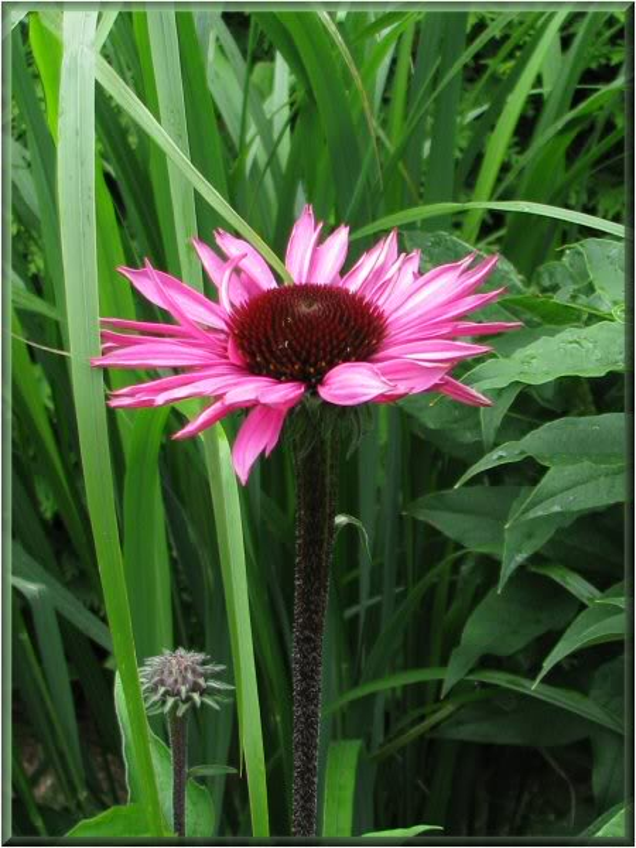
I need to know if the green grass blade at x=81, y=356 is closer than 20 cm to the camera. no
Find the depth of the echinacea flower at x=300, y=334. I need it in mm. 403 mm
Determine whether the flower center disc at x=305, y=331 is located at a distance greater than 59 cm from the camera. no
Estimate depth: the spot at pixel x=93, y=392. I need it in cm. 38.9 cm
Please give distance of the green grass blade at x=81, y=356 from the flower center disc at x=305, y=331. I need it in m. 0.051 m
